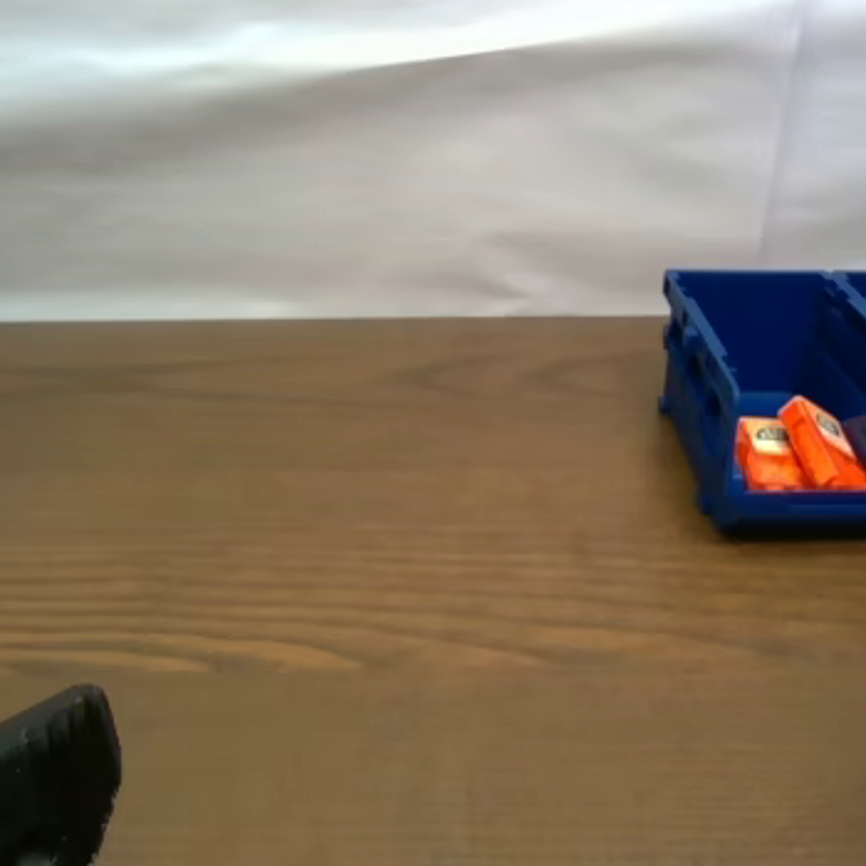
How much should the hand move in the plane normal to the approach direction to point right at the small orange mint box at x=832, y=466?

To line the gripper up with the small orange mint box at x=832, y=466 in its own frame, it should move 14.9 centimetres right and 10.7 centimetres down.

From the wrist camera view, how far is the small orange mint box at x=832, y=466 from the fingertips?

The Euclidean distance from the gripper fingertips to the small orange mint box at x=832, y=466 is 33.6 centimetres.

